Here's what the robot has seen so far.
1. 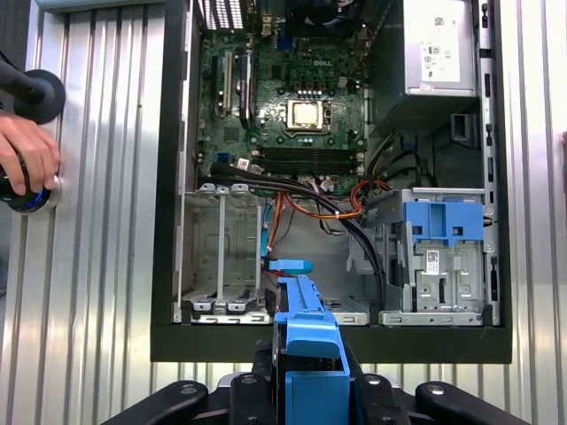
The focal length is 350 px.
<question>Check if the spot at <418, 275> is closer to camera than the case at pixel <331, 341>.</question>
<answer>No</answer>
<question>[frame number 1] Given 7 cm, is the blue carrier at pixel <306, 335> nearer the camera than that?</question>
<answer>No</answer>
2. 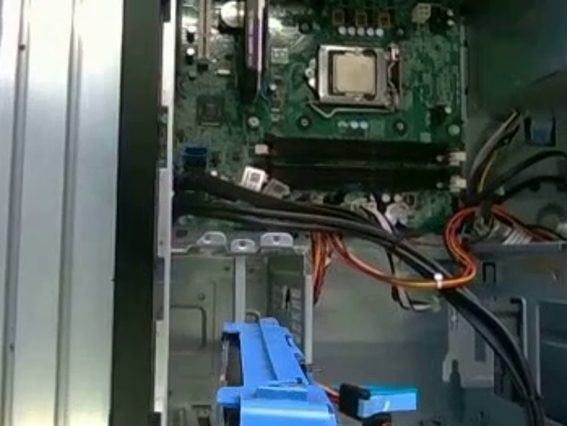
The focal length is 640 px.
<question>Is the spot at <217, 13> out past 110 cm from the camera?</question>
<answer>No</answer>
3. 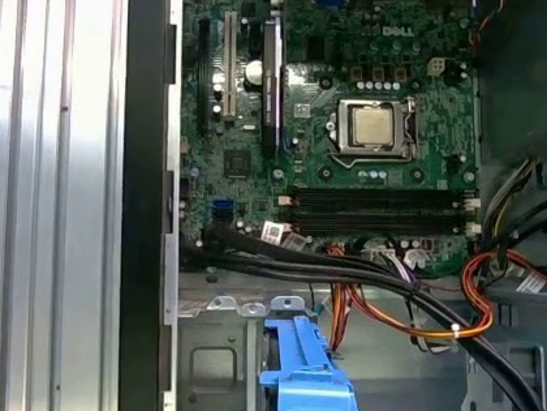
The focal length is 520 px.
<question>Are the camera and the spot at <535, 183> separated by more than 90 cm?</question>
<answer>No</answer>
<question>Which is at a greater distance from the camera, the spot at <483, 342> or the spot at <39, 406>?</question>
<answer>The spot at <39, 406></answer>
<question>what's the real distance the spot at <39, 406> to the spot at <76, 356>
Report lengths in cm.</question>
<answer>4.8 cm</answer>
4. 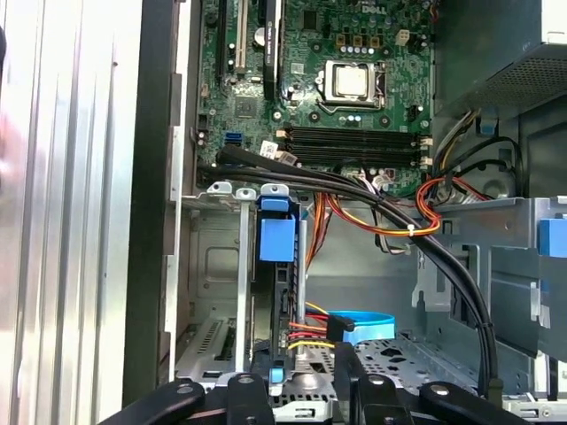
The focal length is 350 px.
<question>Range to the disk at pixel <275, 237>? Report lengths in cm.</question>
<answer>21.8 cm</answer>
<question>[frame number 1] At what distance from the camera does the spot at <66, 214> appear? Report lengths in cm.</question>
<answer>51.2 cm</answer>
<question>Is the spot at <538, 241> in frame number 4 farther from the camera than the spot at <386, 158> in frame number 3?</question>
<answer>No</answer>
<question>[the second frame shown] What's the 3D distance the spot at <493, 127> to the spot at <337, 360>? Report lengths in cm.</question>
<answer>22.2 cm</answer>
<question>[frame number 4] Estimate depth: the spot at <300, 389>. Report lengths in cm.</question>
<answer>22.2 cm</answer>
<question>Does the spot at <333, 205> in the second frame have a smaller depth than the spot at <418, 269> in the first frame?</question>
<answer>No</answer>
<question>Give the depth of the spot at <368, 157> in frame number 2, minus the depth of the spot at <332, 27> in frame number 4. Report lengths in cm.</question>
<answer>12.1 cm</answer>
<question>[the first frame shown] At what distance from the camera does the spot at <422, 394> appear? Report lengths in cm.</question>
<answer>10.7 cm</answer>
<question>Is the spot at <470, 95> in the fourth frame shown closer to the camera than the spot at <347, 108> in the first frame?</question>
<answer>Yes</answer>
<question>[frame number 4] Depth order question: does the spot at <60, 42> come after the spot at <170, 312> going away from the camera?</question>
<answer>Yes</answer>
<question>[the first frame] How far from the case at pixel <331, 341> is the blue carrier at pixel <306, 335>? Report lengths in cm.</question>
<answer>0.9 cm</answer>
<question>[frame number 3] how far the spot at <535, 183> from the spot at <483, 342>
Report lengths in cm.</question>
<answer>17.6 cm</answer>
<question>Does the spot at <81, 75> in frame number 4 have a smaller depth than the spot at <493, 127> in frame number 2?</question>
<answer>Yes</answer>
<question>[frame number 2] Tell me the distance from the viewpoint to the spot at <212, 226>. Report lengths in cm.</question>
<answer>45.1 cm</answer>
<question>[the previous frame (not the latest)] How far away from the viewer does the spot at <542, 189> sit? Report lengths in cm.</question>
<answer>43.5 cm</answer>
